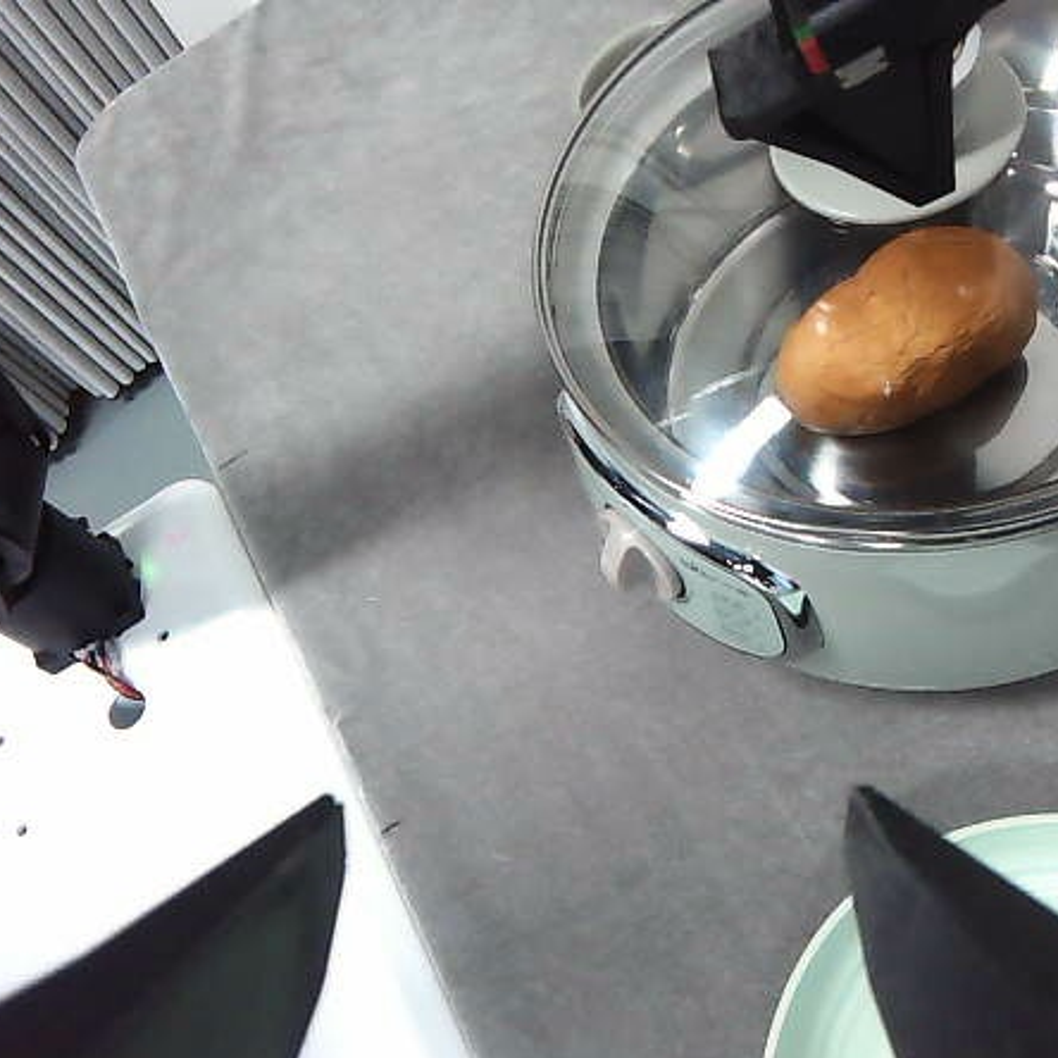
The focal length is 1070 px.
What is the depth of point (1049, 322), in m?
0.412
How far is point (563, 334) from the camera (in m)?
0.361
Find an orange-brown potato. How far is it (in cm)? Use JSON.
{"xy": [904, 327], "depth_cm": 36.0}
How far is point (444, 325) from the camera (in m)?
0.555
